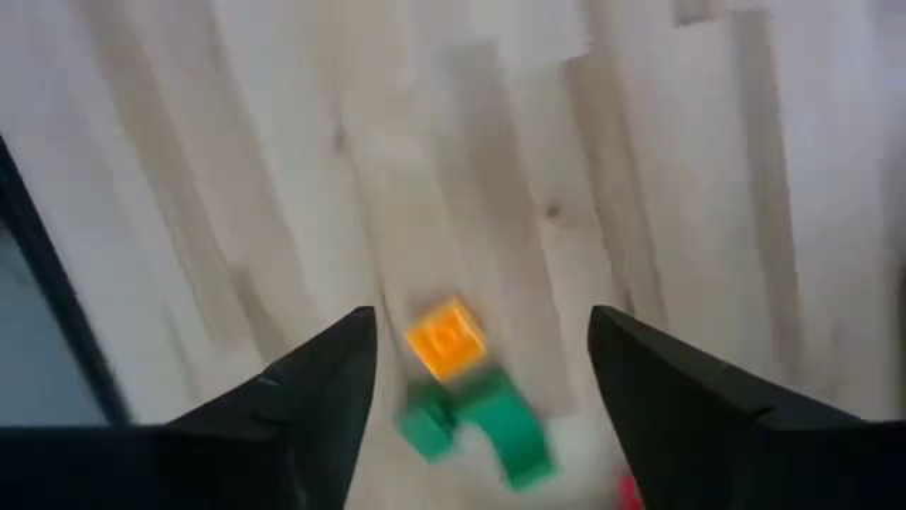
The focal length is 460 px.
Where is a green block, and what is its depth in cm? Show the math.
Position in the image: (491, 405)
Edges: (469, 381), (544, 477)
Apparent span = √((544 − 469)² + (477 − 381)²) = 122 px
Physical span ≈ 6.9 cm
Distance = focal length × physical span ÷ apparent span = 460 × 6.9 ÷ 122 = 26.0 cm
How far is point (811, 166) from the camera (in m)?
0.24
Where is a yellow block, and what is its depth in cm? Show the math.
Position in the image: (445, 337)
Edges: (429, 314), (467, 369)
Apparent span = √((467 − 429)² + (369 − 314)²) = 67 px
Physical span ≈ 3.6 cm
Distance = focal length × physical span ÷ apparent span = 460 × 3.6 ÷ 67 = 24.7 cm
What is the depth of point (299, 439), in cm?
6.2
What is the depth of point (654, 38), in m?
0.23
